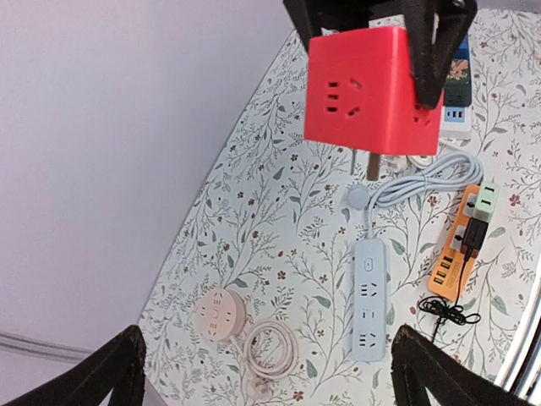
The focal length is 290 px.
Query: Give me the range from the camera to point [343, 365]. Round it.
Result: about 36 centimetres
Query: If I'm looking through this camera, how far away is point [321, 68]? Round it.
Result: about 14 centimetres
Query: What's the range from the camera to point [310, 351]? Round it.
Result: about 40 centimetres
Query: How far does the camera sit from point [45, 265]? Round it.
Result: about 47 centimetres
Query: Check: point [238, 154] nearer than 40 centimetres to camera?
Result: no
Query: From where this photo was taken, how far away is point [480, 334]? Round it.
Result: about 27 centimetres
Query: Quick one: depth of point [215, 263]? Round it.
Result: about 59 centimetres
